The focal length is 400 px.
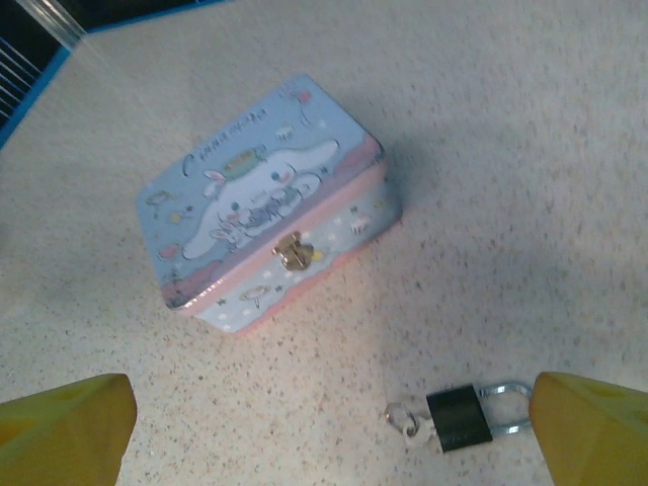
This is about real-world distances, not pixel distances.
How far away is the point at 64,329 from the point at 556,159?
464 millimetres

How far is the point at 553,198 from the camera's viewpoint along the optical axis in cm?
27.2

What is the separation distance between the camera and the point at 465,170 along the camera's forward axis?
30.8cm

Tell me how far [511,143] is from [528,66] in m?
0.082

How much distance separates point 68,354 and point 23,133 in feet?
1.535

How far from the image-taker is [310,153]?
27.0 cm

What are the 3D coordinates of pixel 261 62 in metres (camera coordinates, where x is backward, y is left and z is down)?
(-0.480, 0.078, -0.225)

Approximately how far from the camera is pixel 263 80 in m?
0.460

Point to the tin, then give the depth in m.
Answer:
[268, 203], 0.264 m

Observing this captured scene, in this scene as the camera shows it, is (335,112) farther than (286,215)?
Yes

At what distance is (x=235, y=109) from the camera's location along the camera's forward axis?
17.87 inches

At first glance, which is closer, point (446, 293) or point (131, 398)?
point (131, 398)

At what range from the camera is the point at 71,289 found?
415mm

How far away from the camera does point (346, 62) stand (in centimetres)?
42.1

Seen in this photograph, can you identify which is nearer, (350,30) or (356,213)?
(356,213)

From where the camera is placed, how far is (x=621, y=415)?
6.9 centimetres

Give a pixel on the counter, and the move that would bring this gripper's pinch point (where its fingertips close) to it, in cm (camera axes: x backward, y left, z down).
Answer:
(506, 152), offset (-20.9, -13.7, -10.7)

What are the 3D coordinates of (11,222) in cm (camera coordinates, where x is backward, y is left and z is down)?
(-52.5, 42.0, -3.3)

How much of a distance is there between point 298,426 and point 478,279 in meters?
0.156

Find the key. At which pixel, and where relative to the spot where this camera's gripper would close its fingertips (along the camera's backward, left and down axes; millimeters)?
(407, 423), offset (-147, -49, 73)

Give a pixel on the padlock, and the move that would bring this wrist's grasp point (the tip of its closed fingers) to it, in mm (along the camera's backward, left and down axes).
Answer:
(461, 418), offset (-128, -75, 62)
